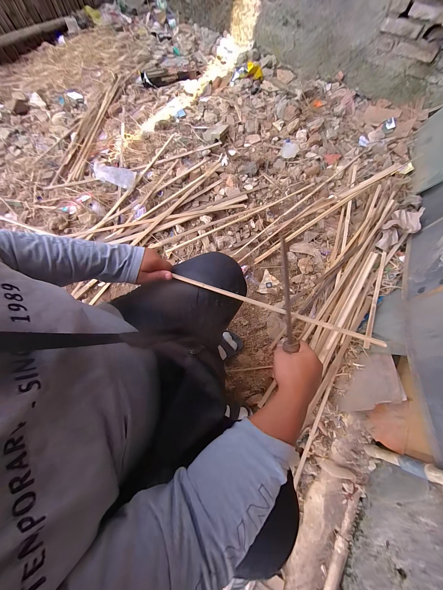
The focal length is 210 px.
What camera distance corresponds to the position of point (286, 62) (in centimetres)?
145.4

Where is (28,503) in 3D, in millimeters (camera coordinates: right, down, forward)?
(-149, 161, 159)

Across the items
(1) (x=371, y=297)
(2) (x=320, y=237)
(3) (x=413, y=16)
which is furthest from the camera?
(3) (x=413, y=16)

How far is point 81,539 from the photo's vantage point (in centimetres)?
17.9

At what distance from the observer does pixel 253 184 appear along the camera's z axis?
1055mm

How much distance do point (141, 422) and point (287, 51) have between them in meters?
2.29

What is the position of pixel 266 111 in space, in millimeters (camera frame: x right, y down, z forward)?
(281, -1149, 1289)

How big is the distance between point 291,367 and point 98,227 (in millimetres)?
945

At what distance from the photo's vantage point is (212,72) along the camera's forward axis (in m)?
1.43

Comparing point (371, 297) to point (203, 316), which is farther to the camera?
point (371, 297)

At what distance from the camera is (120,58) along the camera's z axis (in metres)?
1.44

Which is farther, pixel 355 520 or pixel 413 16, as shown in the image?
pixel 413 16

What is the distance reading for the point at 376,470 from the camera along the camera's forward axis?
617 millimetres

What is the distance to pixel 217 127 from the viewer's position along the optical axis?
121.4cm

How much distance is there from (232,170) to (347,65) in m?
1.13

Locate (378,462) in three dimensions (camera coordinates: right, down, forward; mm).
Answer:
(475, 505, 623)

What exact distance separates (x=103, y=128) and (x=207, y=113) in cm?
60.7

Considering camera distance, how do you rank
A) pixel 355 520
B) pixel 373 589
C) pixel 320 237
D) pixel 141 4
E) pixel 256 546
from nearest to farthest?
pixel 256 546, pixel 373 589, pixel 355 520, pixel 320 237, pixel 141 4

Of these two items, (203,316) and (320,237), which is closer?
(203,316)

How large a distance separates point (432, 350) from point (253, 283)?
57.5cm

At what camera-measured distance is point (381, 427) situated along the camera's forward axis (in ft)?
2.11

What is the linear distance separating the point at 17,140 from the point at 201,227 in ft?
3.91

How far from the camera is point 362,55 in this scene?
1.27m
